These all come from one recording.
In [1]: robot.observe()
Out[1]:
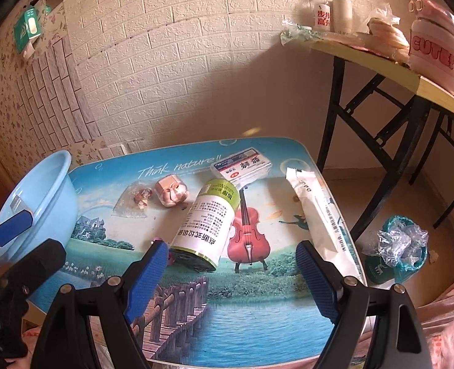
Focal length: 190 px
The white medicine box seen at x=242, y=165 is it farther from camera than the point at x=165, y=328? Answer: Yes.
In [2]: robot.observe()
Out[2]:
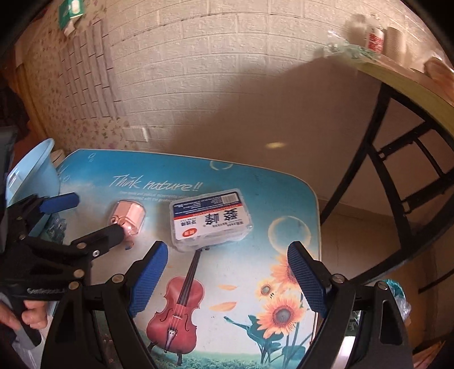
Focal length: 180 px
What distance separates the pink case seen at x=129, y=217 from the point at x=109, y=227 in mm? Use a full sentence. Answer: The 3D distance between the pink case seen at x=129, y=217 and the point at x=109, y=227 comes to 48 mm.
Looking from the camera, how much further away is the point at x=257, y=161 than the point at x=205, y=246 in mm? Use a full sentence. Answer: The point at x=257, y=161 is farther from the camera than the point at x=205, y=246 by 585 mm.
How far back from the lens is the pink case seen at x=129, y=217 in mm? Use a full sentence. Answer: The camera sees the pink case seen at x=129, y=217 at a depth of 164 mm.
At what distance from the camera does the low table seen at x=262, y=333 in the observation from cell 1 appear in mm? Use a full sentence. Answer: Relative to the camera, the low table seen at x=262, y=333 in the observation from cell 1 sits at a depth of 128 mm.
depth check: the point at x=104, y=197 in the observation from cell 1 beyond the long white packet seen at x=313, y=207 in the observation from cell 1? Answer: Yes.
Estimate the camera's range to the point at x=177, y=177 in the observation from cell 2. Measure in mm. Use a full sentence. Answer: Relative to the camera, the point at x=177, y=177 in the observation from cell 2 sits at a depth of 240 mm.
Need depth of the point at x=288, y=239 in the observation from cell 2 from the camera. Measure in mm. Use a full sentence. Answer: Looking through the camera, the point at x=288, y=239 in the observation from cell 2 is about 174 mm away.
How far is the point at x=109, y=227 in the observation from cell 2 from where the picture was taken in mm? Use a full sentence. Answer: The distance from the camera to the point at x=109, y=227 in the observation from cell 2 is 117 mm.
